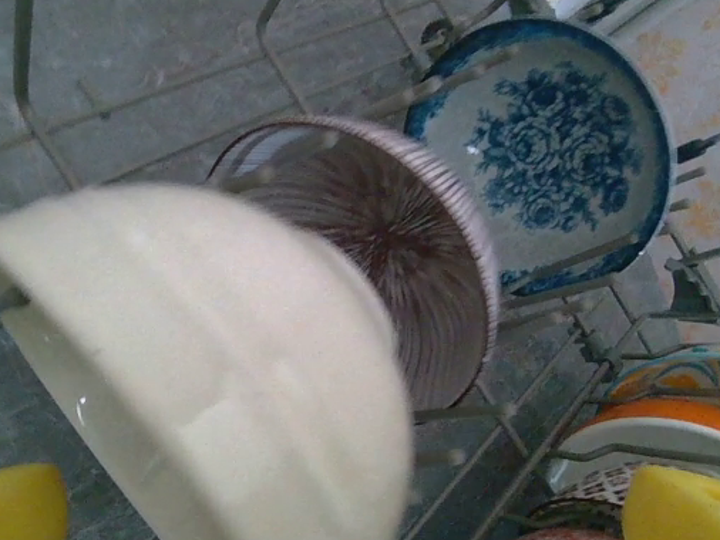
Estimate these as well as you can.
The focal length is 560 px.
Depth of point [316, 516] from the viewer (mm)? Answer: Approximately 84 mm.
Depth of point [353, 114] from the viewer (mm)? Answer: Approximately 329 mm.
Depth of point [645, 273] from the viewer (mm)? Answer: Approximately 444 mm.
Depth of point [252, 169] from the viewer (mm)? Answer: Approximately 186 mm.
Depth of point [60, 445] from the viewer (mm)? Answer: Approximately 200 mm.
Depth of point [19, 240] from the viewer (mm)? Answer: Approximately 86 mm.
